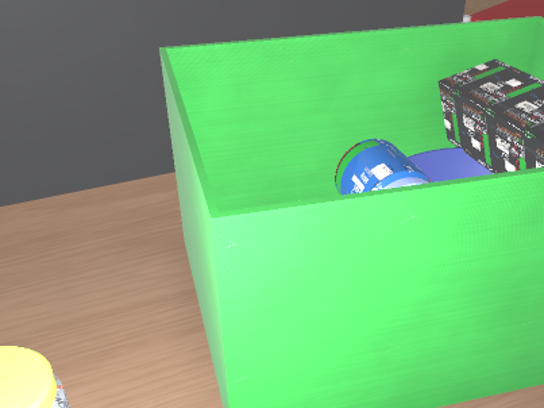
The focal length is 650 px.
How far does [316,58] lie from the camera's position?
66.6 cm

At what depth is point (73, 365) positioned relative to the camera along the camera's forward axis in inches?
23.02

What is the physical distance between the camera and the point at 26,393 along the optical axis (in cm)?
36.5

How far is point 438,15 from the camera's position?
1.304 metres

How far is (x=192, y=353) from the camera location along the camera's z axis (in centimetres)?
59.4

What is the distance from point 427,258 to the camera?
1.438ft

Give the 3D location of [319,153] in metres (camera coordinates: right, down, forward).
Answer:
(0.052, -0.054, 0.722)

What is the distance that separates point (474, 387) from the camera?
0.527m

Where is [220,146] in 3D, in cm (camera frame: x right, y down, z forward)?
(-5.2, -5.8, 69.1)

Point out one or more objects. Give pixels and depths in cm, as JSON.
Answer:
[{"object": "box", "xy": [524, 120], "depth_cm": 56.2}]

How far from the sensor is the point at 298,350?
1.494 feet
